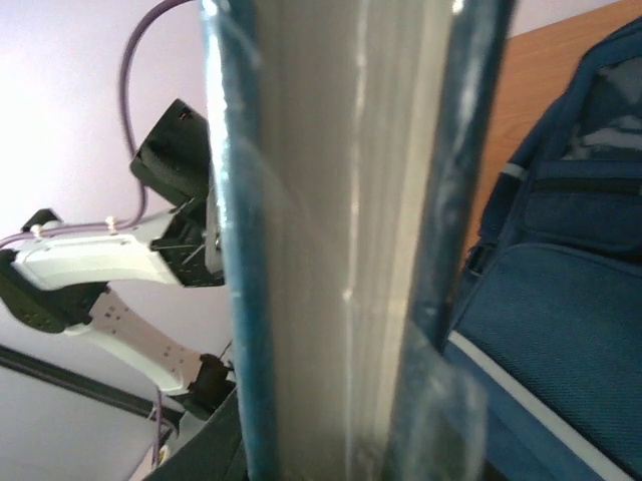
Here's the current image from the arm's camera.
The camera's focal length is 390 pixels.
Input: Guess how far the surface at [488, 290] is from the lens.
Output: Around 12.9 in.
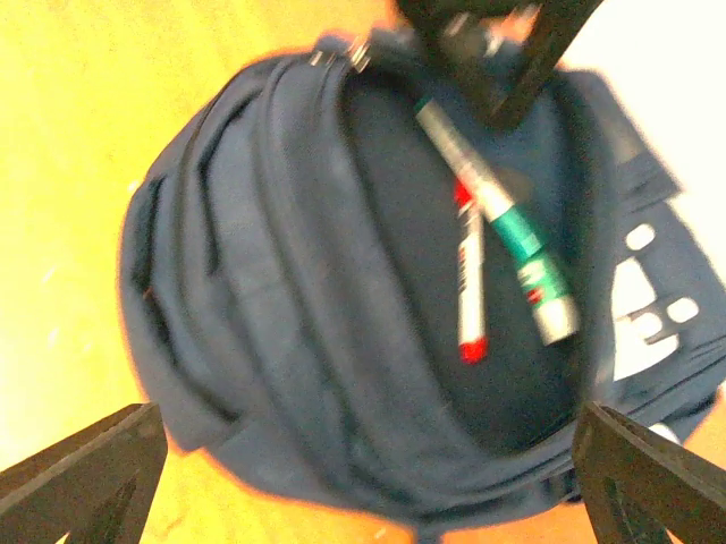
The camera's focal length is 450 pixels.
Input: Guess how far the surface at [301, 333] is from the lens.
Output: Around 8.1 in.
